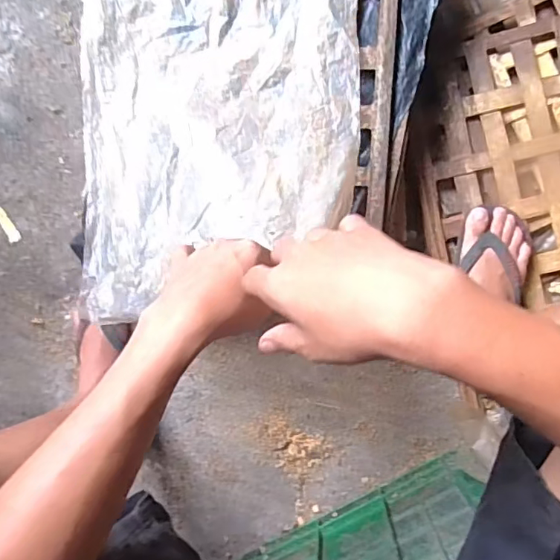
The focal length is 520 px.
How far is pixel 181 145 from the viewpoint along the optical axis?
0.582 meters

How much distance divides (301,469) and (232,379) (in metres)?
0.167

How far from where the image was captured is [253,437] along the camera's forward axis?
76.2 centimetres

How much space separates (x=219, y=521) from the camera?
2.531ft

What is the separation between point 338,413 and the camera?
2.476 ft

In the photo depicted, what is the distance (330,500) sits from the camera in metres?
0.758

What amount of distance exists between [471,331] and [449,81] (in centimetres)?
55.9

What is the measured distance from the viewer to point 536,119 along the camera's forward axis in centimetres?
67.4

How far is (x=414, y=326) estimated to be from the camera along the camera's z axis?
23.6 centimetres

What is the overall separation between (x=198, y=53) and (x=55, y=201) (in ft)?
1.008

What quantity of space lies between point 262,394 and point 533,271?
41.8 centimetres

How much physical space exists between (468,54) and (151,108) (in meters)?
0.420

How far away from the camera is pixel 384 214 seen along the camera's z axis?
62.2 centimetres

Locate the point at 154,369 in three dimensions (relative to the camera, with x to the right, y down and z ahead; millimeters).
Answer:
(-79, 57, 333)

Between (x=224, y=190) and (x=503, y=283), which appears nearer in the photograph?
(x=224, y=190)

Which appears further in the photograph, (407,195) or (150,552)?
(407,195)

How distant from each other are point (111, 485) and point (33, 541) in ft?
0.153

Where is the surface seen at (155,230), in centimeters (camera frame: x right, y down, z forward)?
(-13.2, -5.3, 56.6)

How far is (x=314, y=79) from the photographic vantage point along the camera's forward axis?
61.2 centimetres

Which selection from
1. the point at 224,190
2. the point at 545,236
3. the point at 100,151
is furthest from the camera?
the point at 545,236

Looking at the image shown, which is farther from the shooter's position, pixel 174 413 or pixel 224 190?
pixel 174 413

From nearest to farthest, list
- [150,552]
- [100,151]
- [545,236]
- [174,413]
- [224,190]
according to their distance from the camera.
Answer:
[150,552] < [224,190] < [100,151] < [545,236] < [174,413]

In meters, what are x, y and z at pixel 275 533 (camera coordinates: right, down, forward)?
(-0.005, 0.371, 0.756)
